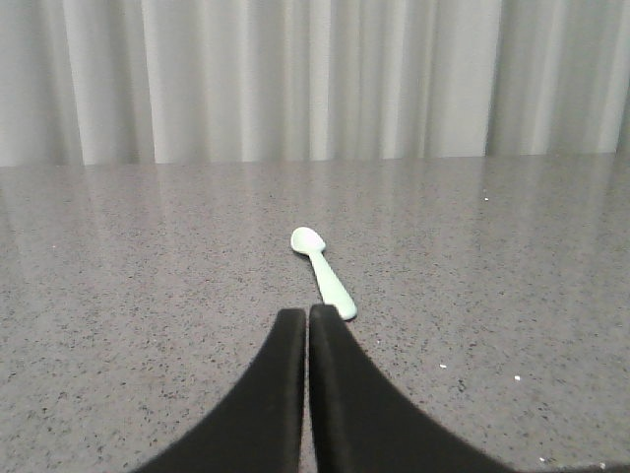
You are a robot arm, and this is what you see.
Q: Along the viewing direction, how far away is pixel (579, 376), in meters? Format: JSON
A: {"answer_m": 0.299}
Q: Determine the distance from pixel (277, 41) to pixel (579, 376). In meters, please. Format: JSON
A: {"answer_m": 0.658}
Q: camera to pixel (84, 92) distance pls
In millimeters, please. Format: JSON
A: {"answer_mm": 770}
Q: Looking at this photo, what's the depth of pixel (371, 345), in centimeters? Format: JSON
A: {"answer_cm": 32.9}
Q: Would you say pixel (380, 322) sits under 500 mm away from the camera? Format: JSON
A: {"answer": true}
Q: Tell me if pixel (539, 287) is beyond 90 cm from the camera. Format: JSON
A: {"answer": false}
